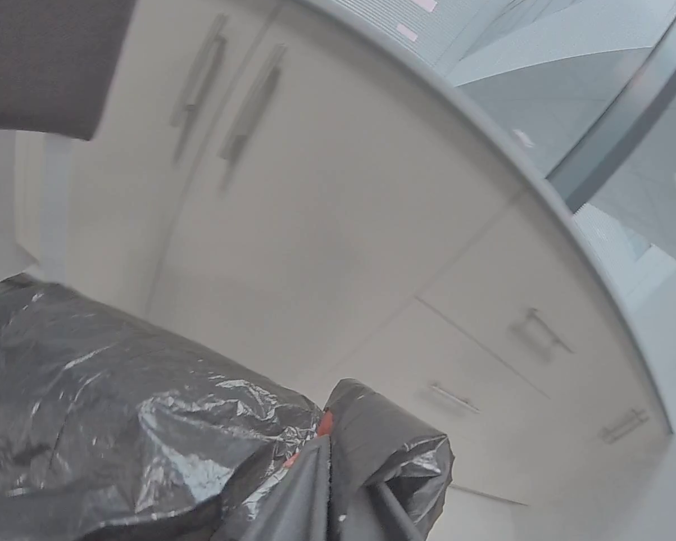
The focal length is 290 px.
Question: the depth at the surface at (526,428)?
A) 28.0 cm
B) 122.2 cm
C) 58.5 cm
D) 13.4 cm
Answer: C)

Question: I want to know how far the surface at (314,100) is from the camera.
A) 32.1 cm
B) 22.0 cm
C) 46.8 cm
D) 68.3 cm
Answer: A)

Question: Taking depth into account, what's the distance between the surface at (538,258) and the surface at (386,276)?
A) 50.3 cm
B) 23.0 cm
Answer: B)

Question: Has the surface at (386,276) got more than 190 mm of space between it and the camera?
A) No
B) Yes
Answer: B)

